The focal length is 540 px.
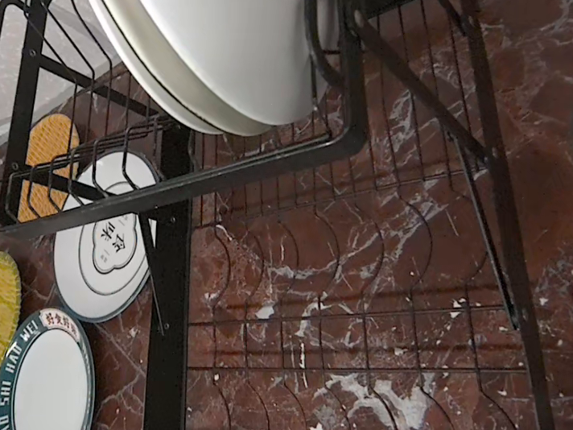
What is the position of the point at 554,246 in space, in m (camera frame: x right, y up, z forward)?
(0.167, -0.016, 0.427)

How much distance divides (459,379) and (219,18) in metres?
0.333

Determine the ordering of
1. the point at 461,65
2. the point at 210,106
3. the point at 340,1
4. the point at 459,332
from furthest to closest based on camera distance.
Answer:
the point at 461,65 > the point at 459,332 > the point at 340,1 > the point at 210,106

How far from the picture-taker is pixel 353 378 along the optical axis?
1.549 feet

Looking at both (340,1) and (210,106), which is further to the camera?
(340,1)

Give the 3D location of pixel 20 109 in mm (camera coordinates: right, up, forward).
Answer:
(-207, 76, 384)

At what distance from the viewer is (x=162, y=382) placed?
49.6cm

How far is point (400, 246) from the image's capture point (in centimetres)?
47.8

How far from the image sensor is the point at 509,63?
18.44 inches

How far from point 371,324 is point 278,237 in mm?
112

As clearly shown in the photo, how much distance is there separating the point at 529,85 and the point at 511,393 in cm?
20.3

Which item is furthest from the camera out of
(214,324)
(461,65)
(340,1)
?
(214,324)

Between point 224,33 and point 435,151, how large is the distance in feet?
1.064

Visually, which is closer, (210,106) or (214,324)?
(210,106)

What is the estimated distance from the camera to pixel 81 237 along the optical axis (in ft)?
2.220

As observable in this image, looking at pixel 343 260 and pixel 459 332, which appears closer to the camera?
pixel 459 332

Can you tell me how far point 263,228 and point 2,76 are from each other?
53.3 cm

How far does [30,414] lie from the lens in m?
0.651

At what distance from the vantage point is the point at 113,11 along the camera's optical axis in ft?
0.538

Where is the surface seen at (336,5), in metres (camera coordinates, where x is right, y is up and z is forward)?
(0.020, 0.087, 0.247)

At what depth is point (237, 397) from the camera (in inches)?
20.48

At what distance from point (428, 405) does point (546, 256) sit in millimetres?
124

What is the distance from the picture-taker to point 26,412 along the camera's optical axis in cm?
65.6
